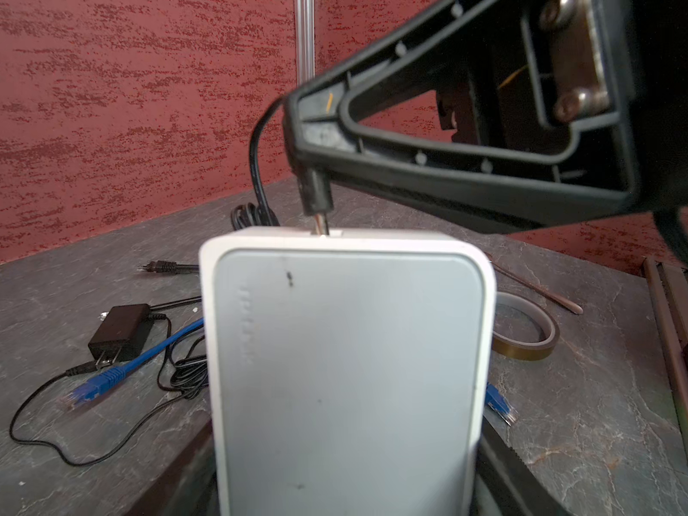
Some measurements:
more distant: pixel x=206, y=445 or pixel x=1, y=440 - Pixel x=1, y=440
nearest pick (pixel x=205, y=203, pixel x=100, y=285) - Pixel x=100, y=285
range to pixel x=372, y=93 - 3.0 inches
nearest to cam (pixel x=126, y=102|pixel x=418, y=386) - Pixel x=418, y=386
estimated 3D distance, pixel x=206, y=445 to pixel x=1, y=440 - 10.2 inches
